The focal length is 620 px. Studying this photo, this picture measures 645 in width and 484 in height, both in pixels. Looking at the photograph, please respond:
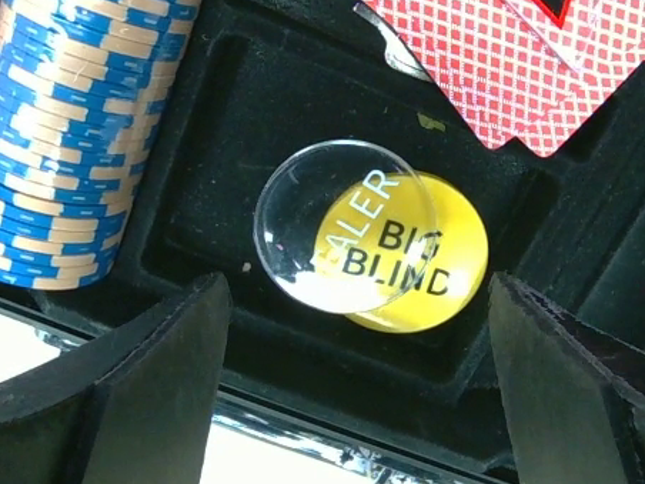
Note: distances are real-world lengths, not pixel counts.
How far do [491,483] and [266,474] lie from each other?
0.286 ft

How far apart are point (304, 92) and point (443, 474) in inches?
4.41

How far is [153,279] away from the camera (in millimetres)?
170

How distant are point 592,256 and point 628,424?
115 mm

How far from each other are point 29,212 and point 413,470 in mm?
120

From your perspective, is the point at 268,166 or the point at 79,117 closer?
the point at 79,117

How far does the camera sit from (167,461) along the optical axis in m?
0.102

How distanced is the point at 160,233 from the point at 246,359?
4.3cm

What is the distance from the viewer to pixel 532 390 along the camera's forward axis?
0.366 ft

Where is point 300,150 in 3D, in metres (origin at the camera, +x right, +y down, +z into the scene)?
(-0.006, -0.024, 0.165)

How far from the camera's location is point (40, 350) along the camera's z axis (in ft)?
0.690

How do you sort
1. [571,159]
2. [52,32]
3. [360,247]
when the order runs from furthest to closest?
[360,247] > [571,159] > [52,32]

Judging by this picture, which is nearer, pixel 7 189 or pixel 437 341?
pixel 7 189

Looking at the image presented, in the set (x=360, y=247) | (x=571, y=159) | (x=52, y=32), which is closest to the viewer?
(x=52, y=32)

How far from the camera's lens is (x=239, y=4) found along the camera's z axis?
147 mm

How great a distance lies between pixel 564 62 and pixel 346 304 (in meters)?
0.087

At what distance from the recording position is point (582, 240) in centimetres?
17.6

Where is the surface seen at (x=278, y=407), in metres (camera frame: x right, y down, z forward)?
(-0.011, 0.044, 0.167)

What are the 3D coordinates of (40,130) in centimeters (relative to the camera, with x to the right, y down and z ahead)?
(-6.0, -2.4, 13.4)

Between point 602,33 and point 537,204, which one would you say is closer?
point 602,33

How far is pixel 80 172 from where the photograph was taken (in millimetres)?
140

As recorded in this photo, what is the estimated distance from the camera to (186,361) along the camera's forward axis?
0.112 metres

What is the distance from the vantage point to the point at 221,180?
0.176 meters
